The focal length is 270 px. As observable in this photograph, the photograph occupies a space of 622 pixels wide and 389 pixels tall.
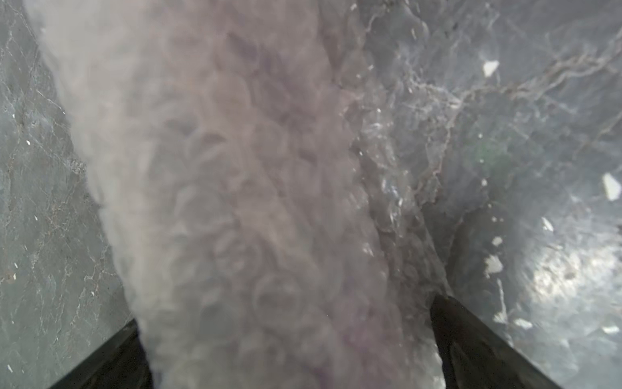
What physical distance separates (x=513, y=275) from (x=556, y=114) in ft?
0.159

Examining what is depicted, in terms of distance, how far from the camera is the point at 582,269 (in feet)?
0.283

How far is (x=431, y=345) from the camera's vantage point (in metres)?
0.106

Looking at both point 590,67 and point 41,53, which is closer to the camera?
point 590,67

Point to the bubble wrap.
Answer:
[243, 185]

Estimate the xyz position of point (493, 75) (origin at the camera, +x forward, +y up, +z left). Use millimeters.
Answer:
(81, 34, -56)

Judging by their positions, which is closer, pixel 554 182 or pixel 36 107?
pixel 554 182

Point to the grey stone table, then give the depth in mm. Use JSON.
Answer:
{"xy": [542, 61], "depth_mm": 77}

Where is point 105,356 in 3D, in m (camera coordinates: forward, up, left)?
(0.070, -0.038, 0.052)

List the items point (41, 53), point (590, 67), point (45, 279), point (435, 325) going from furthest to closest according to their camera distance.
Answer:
point (45, 279), point (41, 53), point (435, 325), point (590, 67)

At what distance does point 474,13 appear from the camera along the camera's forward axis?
79 mm

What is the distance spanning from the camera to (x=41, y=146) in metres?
0.184

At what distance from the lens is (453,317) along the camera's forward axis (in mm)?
90

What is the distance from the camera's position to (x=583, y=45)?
0.073m

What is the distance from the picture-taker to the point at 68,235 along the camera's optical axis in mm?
194

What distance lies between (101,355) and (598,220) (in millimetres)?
140

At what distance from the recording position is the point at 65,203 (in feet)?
0.615

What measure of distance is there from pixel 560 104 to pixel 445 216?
1.73 inches

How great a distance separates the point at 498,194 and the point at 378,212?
3.8 centimetres
